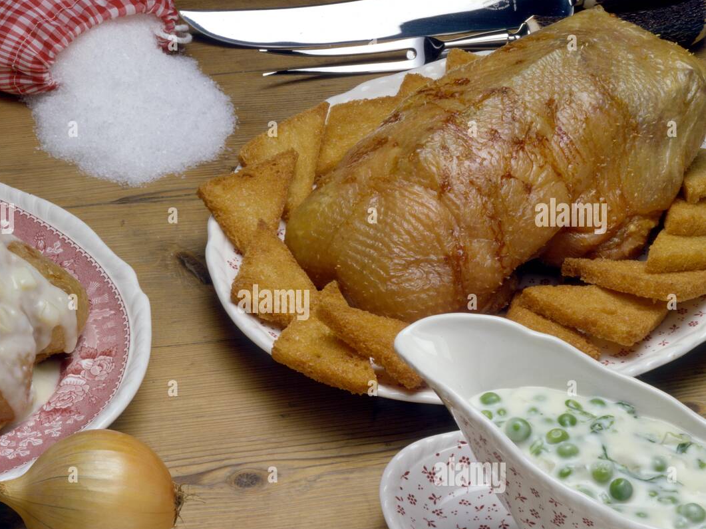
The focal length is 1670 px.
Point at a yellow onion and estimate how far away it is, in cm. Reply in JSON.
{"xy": [94, 502], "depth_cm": 70.9}
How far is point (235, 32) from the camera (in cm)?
105.7
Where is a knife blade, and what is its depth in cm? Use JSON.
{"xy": [395, 12], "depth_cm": 103.8}
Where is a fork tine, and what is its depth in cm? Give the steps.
Position in the image: (352, 49)
Opposite edges: (261, 50), (420, 44)
Span in pixels = √((420 − 261)² + (50 − 44)²) = 159 px
Actual span ≈ 9.9 cm
Distance from the camera = focal length × actual span / span in pixels = 1670 × 9.9 / 159 = 104.0 cm
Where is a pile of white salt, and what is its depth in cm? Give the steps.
Position in the image: (131, 105)
Opposite edges: (28, 98), (233, 125)
Span in pixels = √((233 − 28)² + (125 − 98)²) = 207 px
Actual span ≈ 12.3 cm
Distance from the camera = focal length × actual span / span in pixels = 1670 × 12.3 / 207 = 99.2 cm
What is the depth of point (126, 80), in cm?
100.7
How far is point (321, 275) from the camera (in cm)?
84.9
